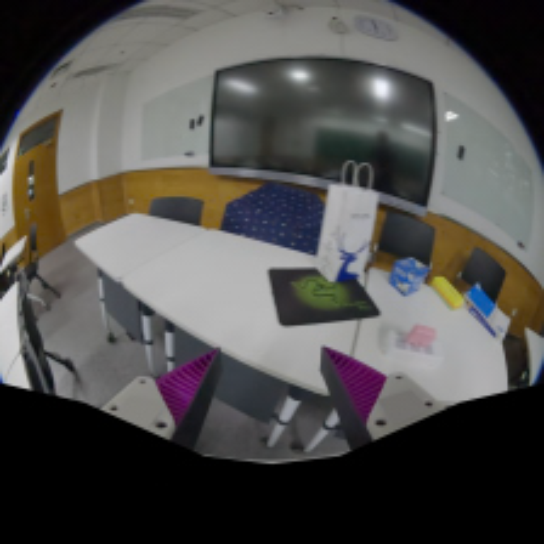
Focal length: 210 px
**Question:** What distance is there between the white paper bag at (350, 224) and the spot at (183, 202)? Answer in a sentence.
**Answer:** The segment joining the white paper bag at (350, 224) and the spot at (183, 202) has a length of 37.2 inches.

**Question:** Range to the white paper bag at (350, 224)? Answer in a sentence.
**Answer:** In camera coordinates, the white paper bag at (350, 224) has a depth of 22.2 inches.

**Question:** i need the depth for the dark mat at (321, 297)
Answer in a sentence.
**Answer:** The distance from the camera to the dark mat at (321, 297) is 23.4 inches.

**Question:** From this vantage point, how far off is the spot at (151, 161)? Answer in a sentence.
**Answer:** The spot at (151, 161) sits 87.6 inches from the camera.

**Question:** Can you tell how far the spot at (384, 421) is from the camera? Answer in a sentence.
**Answer:** Measured from the camera, the spot at (384, 421) is 2.4 inches away.

**Question:** Please tell me the depth of the spot at (227, 137) as seen from the camera. Answer in a sentence.
**Answer:** Measured from the camera, the spot at (227, 137) is 63.4 inches away.

**Question:** Guess how far the spot at (343, 324) is from the lens. Answer in a sentence.
**Answer:** Seen from the camera, the spot at (343, 324) lies at a depth of 20.0 inches.

**Question:** Which is closer to the camera if you compare the spot at (183, 202) and the spot at (108, 210)? Answer in a sentence.
**Answer:** From the camera's viewpoint, the closer of the spot at (183, 202) and the spot at (108, 210) is the spot at (183, 202).

